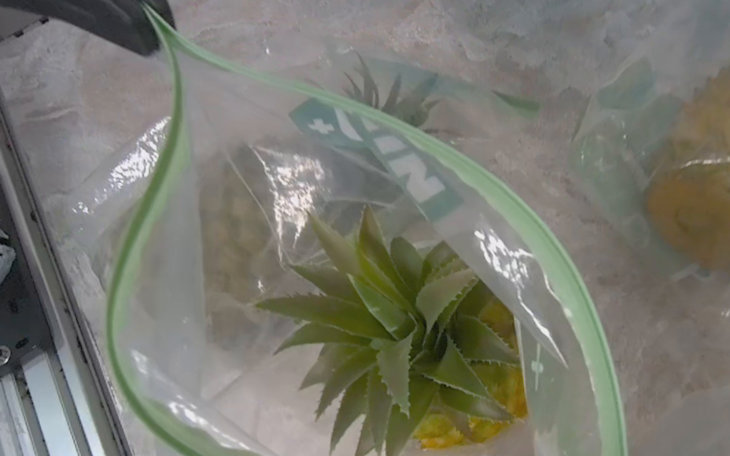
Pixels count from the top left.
Q1. quick q: pixel column 341, row 333 farther from cam than pixel column 60, row 340? (yes/no)
A1. no

Q2. quick check: pixel column 90, row 432 or pixel column 634, row 369 closer to cam?
A2. pixel column 634, row 369

Q3. Which is farther out, pixel column 348, row 333 or pixel column 682, row 225?
A3. pixel column 682, row 225

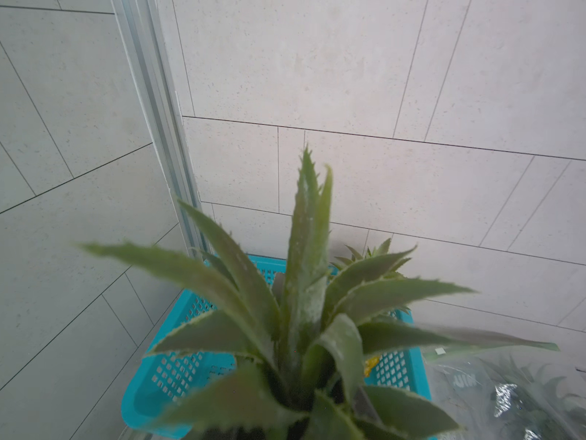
Q4. quick q: pixel column 33, row 298 farther from cam than pixel column 314, row 76? (yes/no)
A4. no

Q5. quick check: pixel column 306, row 128 or pixel column 292, row 20 closer to cam?
A5. pixel column 292, row 20

Q6. Which is farther out, pixel column 49, row 395 or pixel column 215, row 131?
A6. pixel column 215, row 131

